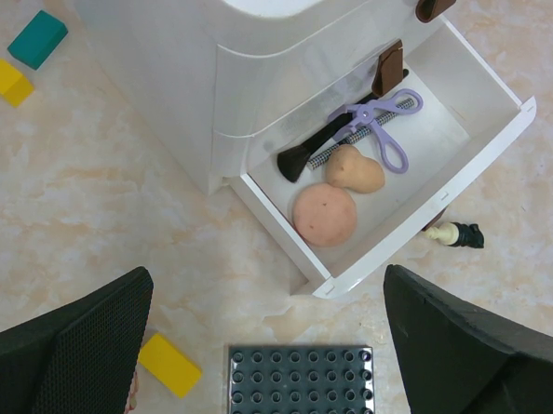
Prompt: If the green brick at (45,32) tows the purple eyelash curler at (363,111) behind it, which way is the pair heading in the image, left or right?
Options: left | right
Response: left

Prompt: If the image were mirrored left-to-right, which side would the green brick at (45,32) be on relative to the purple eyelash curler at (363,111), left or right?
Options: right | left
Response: right

